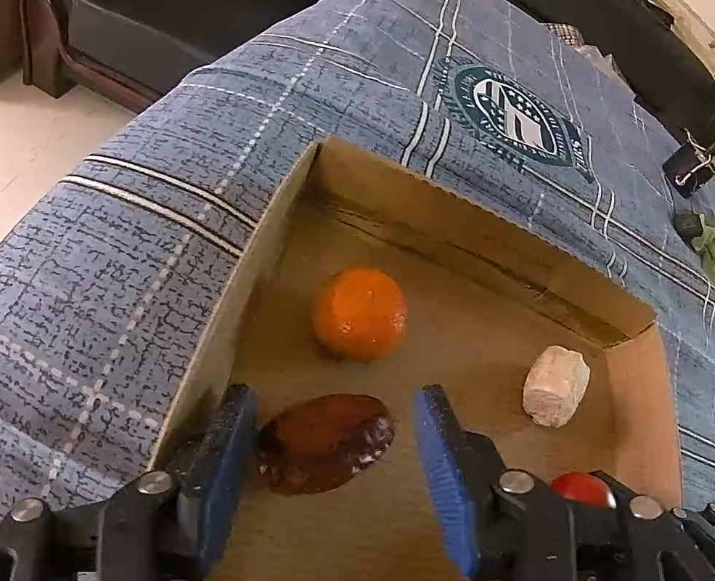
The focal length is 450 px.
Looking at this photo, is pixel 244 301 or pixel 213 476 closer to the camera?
pixel 213 476

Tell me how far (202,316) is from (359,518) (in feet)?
0.277

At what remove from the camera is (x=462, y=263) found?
0.200 m

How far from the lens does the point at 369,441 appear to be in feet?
0.404

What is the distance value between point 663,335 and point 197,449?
0.311 meters

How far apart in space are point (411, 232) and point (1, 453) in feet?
0.579

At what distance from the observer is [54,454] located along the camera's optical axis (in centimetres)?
10.1

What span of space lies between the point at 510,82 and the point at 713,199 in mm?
428

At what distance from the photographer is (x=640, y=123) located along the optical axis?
1.615 ft

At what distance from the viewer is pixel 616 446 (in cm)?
19.4

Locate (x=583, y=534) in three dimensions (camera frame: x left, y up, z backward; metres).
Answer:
(-0.041, -0.044, -0.064)

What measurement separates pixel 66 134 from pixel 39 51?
0.942 ft

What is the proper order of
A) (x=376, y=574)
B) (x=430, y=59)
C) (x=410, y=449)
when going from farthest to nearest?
(x=430, y=59)
(x=410, y=449)
(x=376, y=574)

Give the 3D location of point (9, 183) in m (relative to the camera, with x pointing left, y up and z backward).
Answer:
(0.874, 0.266, -0.849)

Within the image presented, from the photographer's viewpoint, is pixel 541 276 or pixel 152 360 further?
pixel 541 276

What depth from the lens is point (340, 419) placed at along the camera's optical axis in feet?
0.408

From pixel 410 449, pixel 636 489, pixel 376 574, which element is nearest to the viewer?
pixel 376 574

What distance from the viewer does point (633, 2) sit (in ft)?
3.046

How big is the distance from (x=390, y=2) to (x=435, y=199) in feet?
0.858

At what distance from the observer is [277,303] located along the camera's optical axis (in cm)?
15.7

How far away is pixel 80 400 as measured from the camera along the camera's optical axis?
0.111m

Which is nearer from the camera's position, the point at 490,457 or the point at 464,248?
the point at 490,457

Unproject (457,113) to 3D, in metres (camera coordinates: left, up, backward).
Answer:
(-0.070, 0.121, -0.285)
